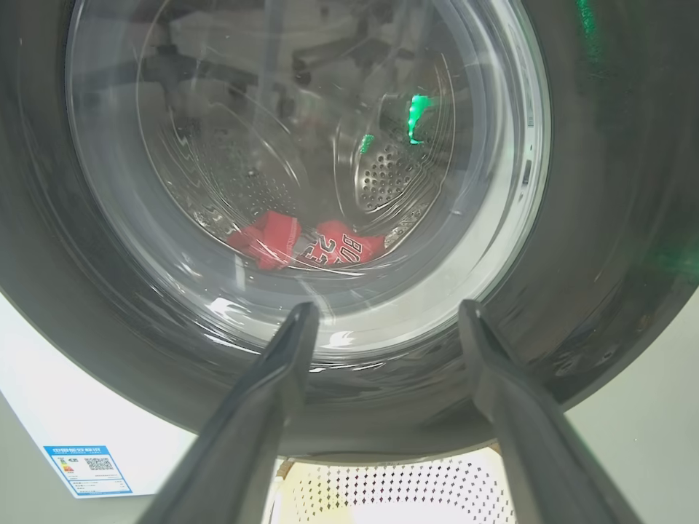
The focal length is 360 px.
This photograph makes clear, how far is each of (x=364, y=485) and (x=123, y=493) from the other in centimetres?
31.8

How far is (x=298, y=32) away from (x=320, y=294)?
0.746 ft

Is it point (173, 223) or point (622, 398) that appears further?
point (622, 398)

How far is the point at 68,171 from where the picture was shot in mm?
280

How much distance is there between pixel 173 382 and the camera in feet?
1.071

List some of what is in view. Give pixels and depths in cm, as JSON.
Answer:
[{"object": "clothes", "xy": [339, 247], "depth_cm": 40.2}]

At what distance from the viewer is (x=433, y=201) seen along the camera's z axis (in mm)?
351

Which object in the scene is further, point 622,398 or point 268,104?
point 622,398

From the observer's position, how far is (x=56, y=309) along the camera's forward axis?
0.956 feet

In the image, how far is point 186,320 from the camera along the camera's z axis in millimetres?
329

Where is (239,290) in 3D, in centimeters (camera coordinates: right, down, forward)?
(-10.3, 2.8, 34.6)

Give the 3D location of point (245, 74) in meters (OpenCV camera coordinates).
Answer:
(-0.087, -0.158, 0.315)

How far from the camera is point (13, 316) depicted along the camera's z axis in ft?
1.074

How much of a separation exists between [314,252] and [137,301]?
17.1cm

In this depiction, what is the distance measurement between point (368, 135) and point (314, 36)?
0.092m

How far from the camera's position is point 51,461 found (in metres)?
0.427

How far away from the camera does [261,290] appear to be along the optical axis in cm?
35.4

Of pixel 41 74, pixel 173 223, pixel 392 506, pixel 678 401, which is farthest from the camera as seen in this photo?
pixel 678 401
